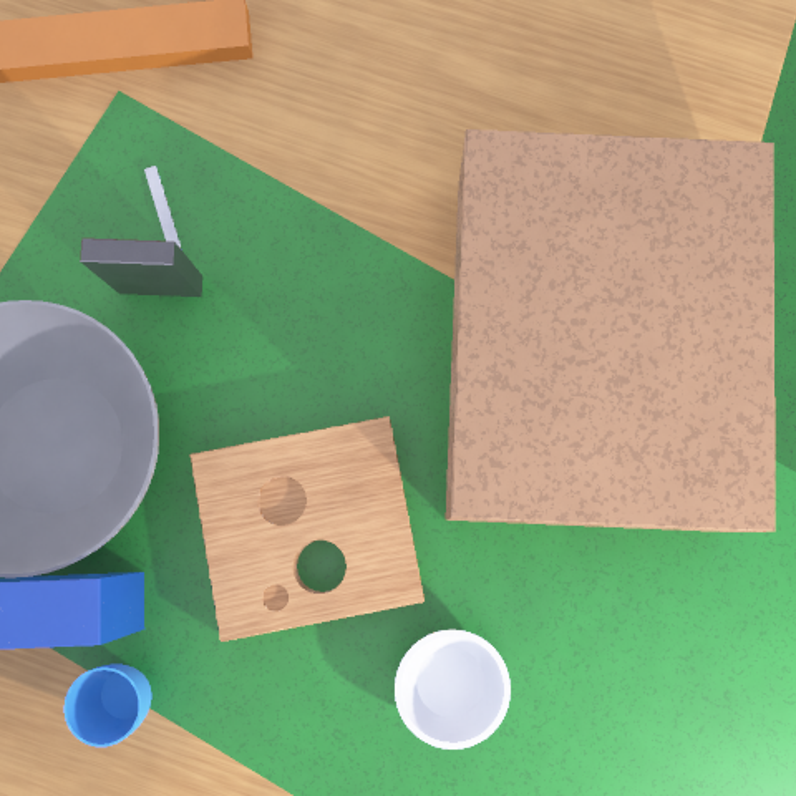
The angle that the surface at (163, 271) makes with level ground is 89°.
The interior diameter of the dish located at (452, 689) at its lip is 6.3cm.
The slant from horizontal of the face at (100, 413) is 0°.
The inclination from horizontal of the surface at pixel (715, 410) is 0°.
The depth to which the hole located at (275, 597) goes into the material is 0.5cm.
